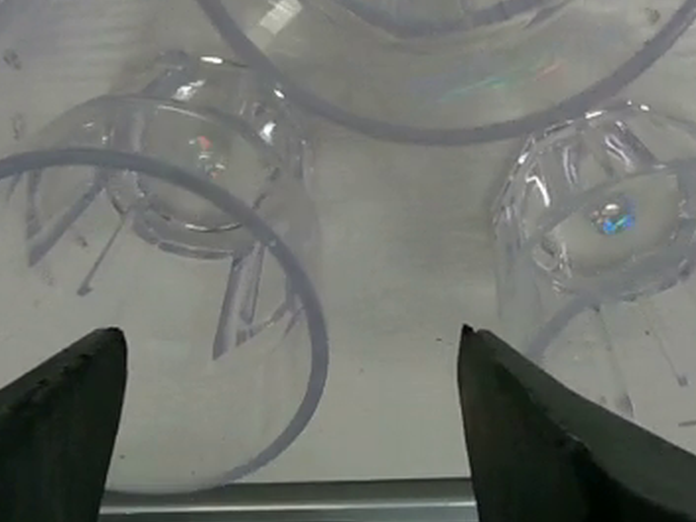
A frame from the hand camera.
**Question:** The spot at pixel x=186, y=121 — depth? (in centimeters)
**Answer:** The spot at pixel x=186, y=121 is at a depth of 21.9 centimeters.

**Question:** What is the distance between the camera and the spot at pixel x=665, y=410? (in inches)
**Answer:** The z-distance from the camera to the spot at pixel x=665, y=410 is 10.4 inches.

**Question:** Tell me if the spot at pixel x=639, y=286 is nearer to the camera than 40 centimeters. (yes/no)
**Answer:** Yes.

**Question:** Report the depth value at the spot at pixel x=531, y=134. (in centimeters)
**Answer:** The spot at pixel x=531, y=134 appears at a camera distance of 21.6 centimeters.

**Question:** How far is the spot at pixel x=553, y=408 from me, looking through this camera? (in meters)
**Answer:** From the lens, the spot at pixel x=553, y=408 is about 0.103 meters away.

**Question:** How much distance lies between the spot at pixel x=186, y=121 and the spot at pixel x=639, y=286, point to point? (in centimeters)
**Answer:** The segment joining the spot at pixel x=186, y=121 and the spot at pixel x=639, y=286 has a length of 14.6 centimeters.

